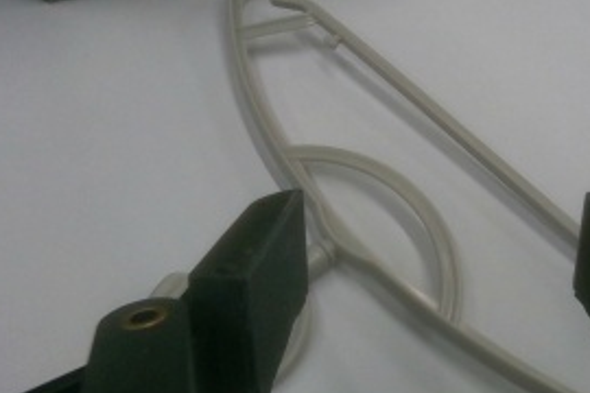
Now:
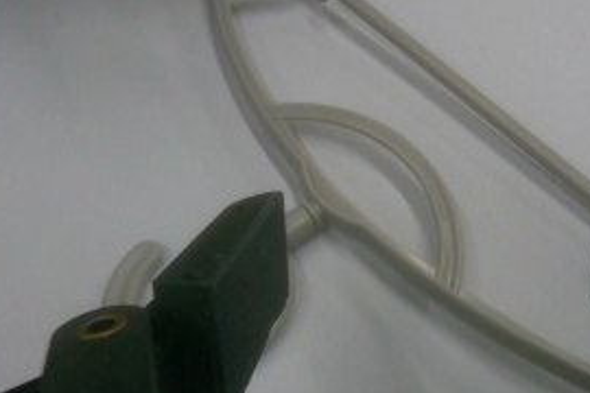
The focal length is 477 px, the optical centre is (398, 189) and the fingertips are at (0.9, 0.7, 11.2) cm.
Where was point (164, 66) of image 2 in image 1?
[186, 106]
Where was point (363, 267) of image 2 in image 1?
[373, 301]
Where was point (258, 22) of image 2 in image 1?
[273, 65]
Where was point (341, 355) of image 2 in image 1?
[354, 381]
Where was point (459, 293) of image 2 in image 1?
[459, 325]
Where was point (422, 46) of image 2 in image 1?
[423, 92]
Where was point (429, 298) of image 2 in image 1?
[432, 329]
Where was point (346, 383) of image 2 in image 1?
out of view
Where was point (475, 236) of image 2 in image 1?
[472, 272]
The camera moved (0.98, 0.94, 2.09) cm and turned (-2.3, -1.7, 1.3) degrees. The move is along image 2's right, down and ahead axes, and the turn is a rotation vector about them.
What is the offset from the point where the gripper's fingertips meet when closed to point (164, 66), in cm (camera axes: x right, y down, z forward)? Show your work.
Match in image 1: (186, 106)
Lens distortion: small
Without the rotation = (186, 106) rotated by (2.3, 1.7, -1.3) degrees = (199, 92)
Shift in x = 199 - 164 = 35 px
Pixels from centre = 199 - 398 = -199 px
Depth = (focal length · move right - pixels from centre · move ahead) / shift = (477 · 0.98 - (-199) · 2.09) / 35 = (467.46 - (-415.91)) / 35 = 883.37 / 35 = 25.2 cm
Right of the camera ≈ -12.5 cm
Down from the camera ≈ -6.6 cm
From the fingertips = (right, down, depth) - fingertips = (-12.5, -6.6, 25.2) - (0.9, 0.7, 11.2) = (-13.4, -7.3, 14.0) cm
Is that point where the fingertips would close? no
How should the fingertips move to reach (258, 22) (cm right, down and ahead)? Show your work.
Match in image 1: (273, 65)
Lens distortion: small
Without the rotation = (273, 65) rotated by (2.3, 1.7, -1.3) degrees = (284, 48)
Shift in x = 284 - 258 = 26 px
Pixels from centre = 284 - 398 = -114 px
Depth = (focal length · move right - pixels from centre · move ahead) / shift = (477 · 0.98 - (-114) · 2.09) / 26 = (467.46 - (-238.26)) / 26 = 705.72 / 26 = 27.1 cm
Right of the camera = (x - centre x) · depth / focal length = (258 - 398) · 27.1 / 477 = -8.0 cm
Down from the camera = (y - centre y) · depth / focal length = (22 - 189) · 27.1 / 477 = -9.5 cm
From the fingertips = (right, down, depth) - fingertips = (-8.0, -9.5, 27.1) - (0.9, 0.7, 11.2) = (-8.9, -10.2, 15.9) cm
Is that point where the fingertips would close? no
